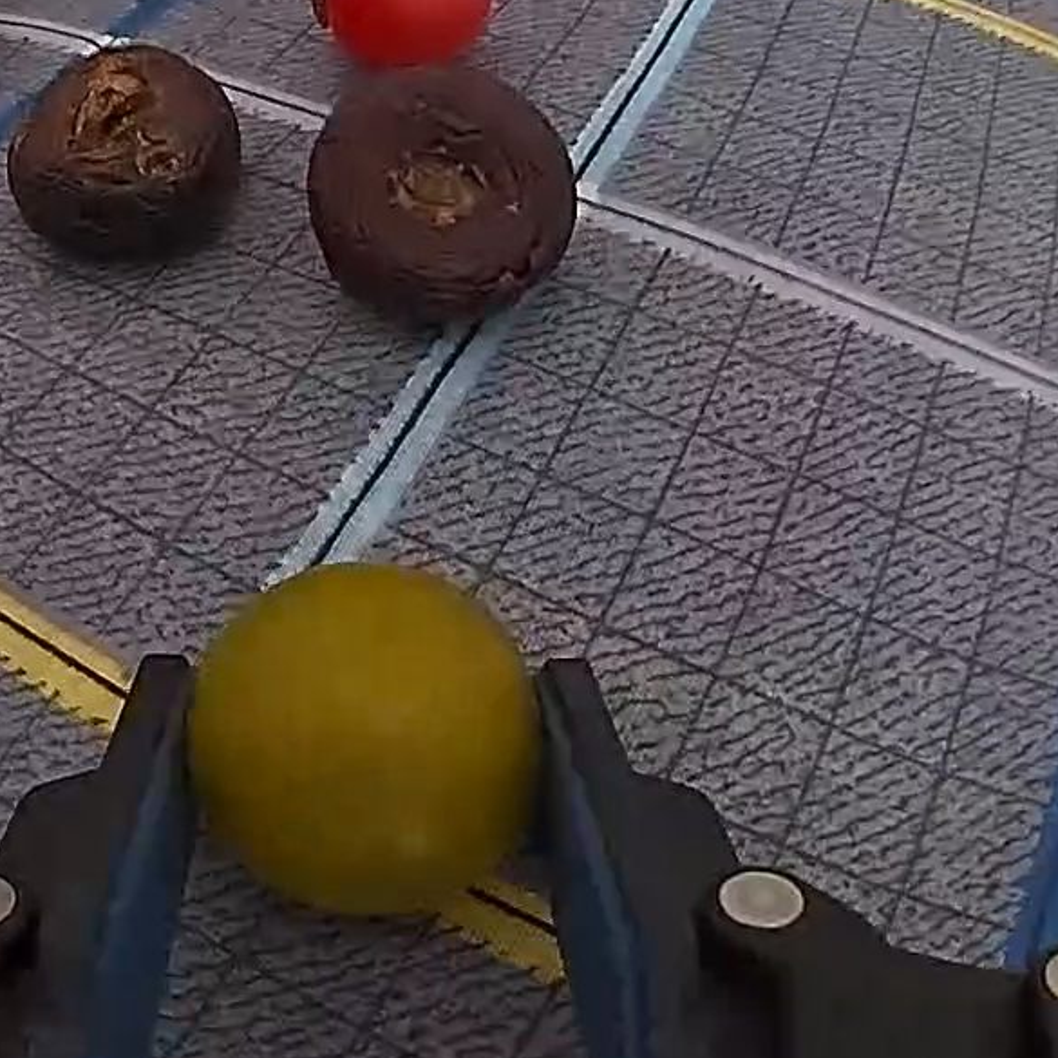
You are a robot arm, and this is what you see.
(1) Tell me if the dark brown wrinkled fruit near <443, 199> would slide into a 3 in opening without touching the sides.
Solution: Yep
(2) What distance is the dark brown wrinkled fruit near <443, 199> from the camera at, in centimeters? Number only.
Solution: 15.8
